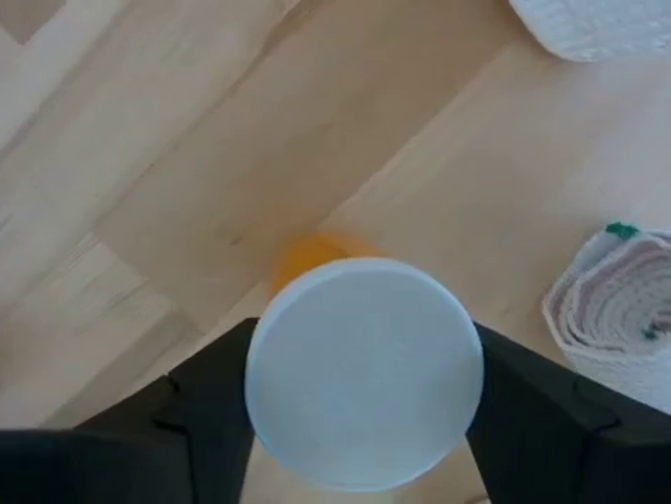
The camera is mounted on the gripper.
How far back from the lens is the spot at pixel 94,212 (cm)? 12.9 cm
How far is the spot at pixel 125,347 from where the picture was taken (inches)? 5.3 in
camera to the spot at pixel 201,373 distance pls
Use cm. 7.2 cm
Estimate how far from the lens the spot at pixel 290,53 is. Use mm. 132 mm
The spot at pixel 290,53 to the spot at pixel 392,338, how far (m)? 0.092 m
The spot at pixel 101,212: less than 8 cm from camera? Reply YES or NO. NO
